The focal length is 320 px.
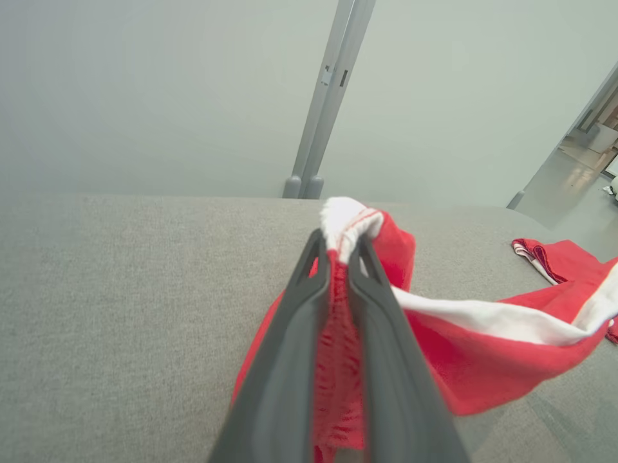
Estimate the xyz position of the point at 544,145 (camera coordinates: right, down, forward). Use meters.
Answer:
(0.875, -0.319, 1.082)

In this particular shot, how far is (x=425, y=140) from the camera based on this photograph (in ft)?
2.833

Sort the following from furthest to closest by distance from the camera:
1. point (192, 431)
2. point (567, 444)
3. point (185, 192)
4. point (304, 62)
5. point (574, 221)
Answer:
point (574, 221)
point (185, 192)
point (304, 62)
point (567, 444)
point (192, 431)

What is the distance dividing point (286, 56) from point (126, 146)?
34.6cm

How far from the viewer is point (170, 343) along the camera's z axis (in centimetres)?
24.3

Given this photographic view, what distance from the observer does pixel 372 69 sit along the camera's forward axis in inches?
26.42

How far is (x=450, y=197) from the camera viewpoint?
42.45 inches

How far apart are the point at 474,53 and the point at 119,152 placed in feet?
2.722

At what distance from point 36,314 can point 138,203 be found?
0.164m

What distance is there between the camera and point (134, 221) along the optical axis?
1.115 feet

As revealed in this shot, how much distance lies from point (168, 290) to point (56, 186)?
0.489 metres

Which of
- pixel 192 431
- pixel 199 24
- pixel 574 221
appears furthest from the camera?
pixel 574 221

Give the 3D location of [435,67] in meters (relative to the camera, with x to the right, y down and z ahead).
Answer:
(0.306, -0.396, 0.721)

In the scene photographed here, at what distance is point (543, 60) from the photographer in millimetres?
817

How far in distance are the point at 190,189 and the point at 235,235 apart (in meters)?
0.396

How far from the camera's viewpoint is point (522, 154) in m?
1.067

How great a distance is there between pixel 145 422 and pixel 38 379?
0.246 feet

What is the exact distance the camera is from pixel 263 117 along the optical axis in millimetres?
651

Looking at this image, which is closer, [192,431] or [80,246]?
[192,431]

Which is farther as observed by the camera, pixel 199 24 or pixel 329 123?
pixel 329 123

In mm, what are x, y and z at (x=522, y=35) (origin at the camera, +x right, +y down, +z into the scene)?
(551, -508, 742)

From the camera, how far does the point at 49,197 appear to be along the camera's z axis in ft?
1.122

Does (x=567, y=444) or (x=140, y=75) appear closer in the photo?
(x=567, y=444)
